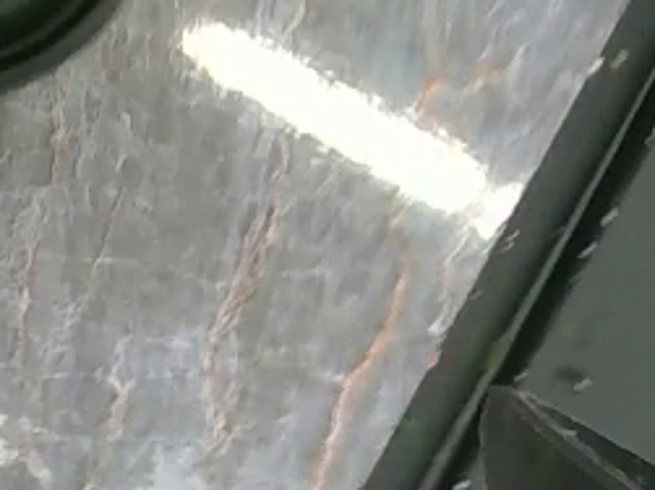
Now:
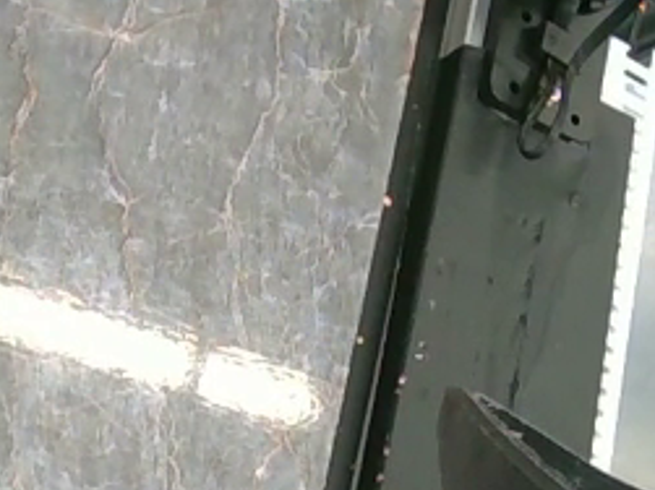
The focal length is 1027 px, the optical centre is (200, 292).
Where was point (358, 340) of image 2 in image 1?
[616, 50]
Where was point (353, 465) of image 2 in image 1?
[562, 227]
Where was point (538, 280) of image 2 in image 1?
out of view
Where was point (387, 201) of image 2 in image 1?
out of view
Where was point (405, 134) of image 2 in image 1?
out of view
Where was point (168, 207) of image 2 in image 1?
out of view
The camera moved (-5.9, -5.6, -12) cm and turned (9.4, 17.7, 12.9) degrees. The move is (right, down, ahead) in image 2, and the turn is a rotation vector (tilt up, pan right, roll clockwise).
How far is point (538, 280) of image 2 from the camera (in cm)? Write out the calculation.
Match in image 1: out of view, so can't triangulate
Depth by eye: about 49.2 cm
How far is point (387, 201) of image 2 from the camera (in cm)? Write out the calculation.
Match in image 1: out of view, so can't triangulate
Depth by eye: about 46.5 cm
